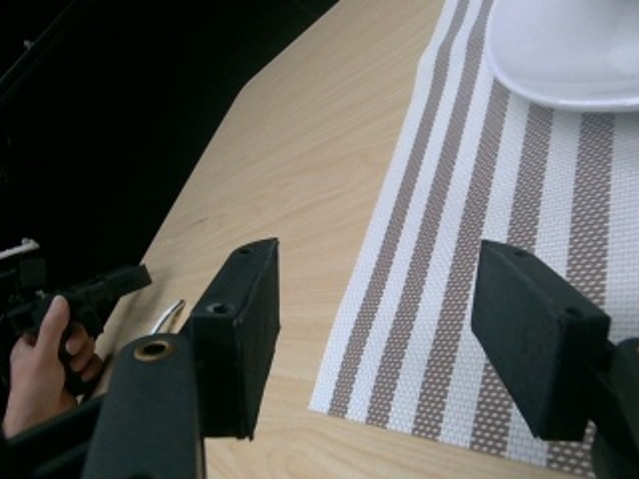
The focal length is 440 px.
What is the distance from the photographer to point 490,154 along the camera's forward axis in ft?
0.600

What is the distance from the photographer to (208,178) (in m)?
0.571

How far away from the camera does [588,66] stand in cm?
15.5

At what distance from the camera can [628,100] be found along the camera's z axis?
0.122 m

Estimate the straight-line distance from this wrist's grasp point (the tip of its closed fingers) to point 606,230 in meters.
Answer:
0.075

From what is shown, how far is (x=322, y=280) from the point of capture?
231 mm

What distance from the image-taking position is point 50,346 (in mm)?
415

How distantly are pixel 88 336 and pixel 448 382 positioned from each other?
42.0cm

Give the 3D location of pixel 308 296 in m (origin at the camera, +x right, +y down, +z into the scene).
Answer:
(-0.006, 0.030, 0.233)

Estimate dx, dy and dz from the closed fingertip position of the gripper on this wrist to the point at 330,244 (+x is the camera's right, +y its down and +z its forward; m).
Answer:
(-0.006, -0.004, 0.132)

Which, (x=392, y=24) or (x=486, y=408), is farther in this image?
(x=392, y=24)

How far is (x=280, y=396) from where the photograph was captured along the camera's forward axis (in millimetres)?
204

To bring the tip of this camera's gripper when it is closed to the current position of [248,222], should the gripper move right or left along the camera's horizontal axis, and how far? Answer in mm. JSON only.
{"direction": "left", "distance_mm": 71}

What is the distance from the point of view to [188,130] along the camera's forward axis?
1.290 m

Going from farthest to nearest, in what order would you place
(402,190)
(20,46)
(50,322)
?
(20,46) → (50,322) → (402,190)

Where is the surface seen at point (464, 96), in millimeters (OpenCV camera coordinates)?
(75, -74, 221)

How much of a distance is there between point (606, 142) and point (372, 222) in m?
0.110

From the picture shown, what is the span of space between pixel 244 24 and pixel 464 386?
1.531 meters

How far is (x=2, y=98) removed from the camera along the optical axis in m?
0.994

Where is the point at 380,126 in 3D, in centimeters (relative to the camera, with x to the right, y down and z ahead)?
(3.9, -7.2, 27.5)

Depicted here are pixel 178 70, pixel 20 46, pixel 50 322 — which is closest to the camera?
pixel 50 322

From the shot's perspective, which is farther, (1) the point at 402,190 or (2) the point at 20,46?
(2) the point at 20,46

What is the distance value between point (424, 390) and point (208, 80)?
1.365m

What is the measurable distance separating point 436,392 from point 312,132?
0.268 meters

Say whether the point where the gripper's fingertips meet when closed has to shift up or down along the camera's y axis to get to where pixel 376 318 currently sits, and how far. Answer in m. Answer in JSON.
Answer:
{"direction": "down", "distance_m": 0.027}

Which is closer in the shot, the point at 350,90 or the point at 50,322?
the point at 350,90

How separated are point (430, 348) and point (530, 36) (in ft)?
0.466
